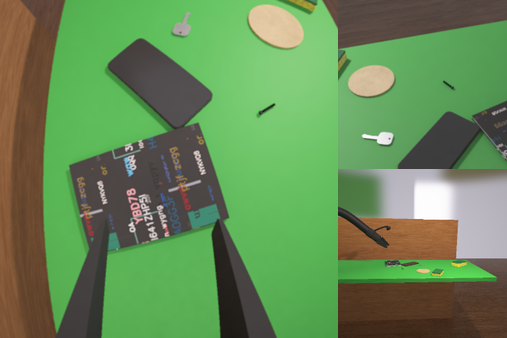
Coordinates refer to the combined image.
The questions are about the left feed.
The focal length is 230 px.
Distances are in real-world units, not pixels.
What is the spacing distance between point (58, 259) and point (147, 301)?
13.8cm

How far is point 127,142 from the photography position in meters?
0.306

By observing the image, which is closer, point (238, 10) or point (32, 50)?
point (238, 10)

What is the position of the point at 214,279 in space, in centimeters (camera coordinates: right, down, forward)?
(6.0, 14.0, 27.3)

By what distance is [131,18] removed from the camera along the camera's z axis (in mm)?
338

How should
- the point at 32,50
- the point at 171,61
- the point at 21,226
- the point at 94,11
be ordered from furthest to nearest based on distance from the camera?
the point at 32,50, the point at 21,226, the point at 94,11, the point at 171,61

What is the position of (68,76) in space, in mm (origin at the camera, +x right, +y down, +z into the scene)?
(-158, -149, 330)

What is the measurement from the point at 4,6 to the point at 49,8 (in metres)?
1.316

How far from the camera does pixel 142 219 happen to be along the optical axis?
0.924 feet

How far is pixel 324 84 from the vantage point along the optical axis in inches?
11.66

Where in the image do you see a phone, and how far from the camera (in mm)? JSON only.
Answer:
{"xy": [160, 82], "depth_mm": 306}

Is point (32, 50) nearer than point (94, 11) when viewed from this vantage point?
No

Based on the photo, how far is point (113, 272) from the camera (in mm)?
283

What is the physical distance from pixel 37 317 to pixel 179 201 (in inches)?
30.47

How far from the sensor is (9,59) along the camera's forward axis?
0.594 metres

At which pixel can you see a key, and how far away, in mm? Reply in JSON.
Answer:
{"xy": [182, 28], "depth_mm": 323}

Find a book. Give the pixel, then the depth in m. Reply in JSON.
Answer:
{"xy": [150, 188], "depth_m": 0.286}

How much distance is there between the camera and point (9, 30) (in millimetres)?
570

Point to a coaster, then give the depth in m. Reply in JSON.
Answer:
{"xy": [275, 27], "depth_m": 0.311}

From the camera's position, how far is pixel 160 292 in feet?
0.903

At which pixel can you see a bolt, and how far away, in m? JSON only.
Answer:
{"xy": [266, 108], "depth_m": 0.293}

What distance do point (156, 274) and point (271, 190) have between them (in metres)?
0.181
